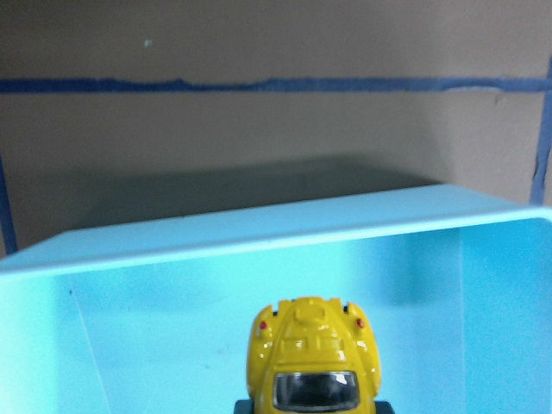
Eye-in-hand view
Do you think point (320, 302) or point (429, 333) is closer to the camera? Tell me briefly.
Point (320, 302) sits closer.
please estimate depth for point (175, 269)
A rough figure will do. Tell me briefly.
31 centimeters from the camera.
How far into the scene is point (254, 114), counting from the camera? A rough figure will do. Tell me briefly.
Somewhere near 28 centimeters.
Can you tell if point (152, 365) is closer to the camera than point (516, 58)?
no
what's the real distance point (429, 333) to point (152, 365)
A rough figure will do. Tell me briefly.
Roughly 23 centimeters in a straight line.
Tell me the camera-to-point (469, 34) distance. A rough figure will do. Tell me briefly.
It's 26 centimeters away.
